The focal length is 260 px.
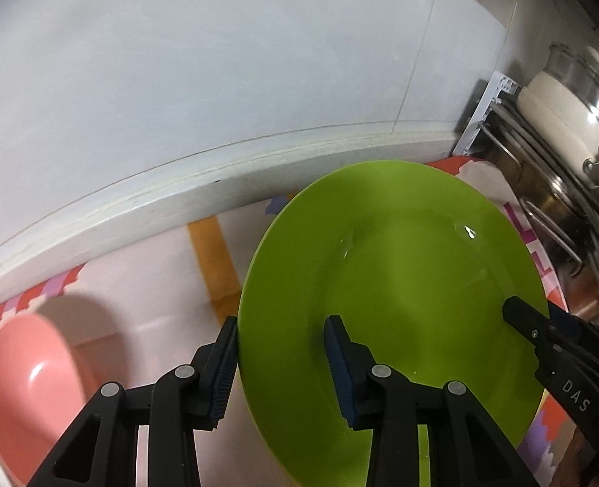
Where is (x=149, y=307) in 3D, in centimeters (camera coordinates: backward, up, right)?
(-16.1, -4.6, -10.8)

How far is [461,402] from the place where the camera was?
5.5 cm

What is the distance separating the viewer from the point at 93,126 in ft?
0.37

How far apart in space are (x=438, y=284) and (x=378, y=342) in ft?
0.18

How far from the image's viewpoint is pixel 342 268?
0.453 ft

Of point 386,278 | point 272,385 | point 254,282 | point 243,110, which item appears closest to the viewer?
point 272,385

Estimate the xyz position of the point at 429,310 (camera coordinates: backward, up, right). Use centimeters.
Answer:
(-13.5, -3.8, 7.7)

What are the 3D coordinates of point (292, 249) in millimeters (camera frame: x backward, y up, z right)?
(-129, -3, -4)

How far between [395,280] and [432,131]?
0.24 meters

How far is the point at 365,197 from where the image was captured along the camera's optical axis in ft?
0.50

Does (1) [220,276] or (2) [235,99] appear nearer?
(2) [235,99]

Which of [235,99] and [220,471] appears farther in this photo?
[235,99]

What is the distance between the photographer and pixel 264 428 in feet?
0.27

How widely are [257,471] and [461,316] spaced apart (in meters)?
0.16

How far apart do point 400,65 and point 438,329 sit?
21.9 cm

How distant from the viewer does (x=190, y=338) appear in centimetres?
15.7

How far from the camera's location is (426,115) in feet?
0.84

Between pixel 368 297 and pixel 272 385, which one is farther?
pixel 368 297

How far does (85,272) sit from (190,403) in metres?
0.17

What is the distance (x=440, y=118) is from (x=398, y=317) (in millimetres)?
276

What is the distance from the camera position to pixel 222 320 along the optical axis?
16.7cm

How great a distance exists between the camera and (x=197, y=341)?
15.7cm

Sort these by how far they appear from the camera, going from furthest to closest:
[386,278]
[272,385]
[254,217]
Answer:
[254,217] → [386,278] → [272,385]
